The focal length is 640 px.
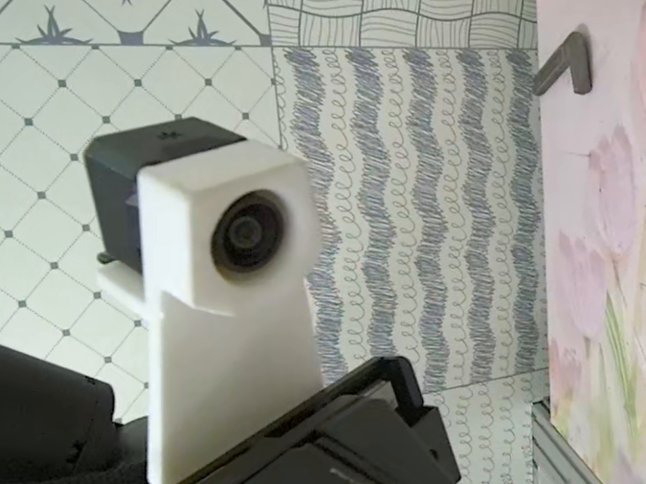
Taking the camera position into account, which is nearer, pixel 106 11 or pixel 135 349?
pixel 106 11

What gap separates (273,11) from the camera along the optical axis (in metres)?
0.657

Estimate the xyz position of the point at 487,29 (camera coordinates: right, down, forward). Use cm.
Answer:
(17.2, -21.1, 66.8)

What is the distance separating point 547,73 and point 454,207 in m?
0.176

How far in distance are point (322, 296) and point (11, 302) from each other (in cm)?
26.0

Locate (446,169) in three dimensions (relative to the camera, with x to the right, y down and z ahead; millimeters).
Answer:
(133, -73, 691)

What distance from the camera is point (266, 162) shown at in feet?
0.534

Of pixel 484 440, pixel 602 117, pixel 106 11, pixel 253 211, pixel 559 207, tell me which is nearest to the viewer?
pixel 253 211

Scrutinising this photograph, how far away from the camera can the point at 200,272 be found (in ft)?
0.511

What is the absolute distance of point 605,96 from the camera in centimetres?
49.2

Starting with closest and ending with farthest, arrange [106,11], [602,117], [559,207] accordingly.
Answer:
[602,117], [559,207], [106,11]

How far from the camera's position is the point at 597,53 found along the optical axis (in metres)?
0.499

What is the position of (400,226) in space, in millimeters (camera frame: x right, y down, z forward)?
(85, -16, 699)

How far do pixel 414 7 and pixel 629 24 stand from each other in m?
0.263

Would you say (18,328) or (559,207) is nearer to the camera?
(559,207)

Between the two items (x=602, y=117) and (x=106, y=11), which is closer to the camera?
(x=602, y=117)

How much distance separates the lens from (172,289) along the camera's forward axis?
161 millimetres

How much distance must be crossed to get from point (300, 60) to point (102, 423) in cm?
48.0

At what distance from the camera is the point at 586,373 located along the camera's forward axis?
0.586m

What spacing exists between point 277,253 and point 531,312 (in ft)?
2.024

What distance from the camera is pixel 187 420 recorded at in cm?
18.1

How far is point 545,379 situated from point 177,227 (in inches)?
26.75

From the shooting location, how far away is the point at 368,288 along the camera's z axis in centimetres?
70.9
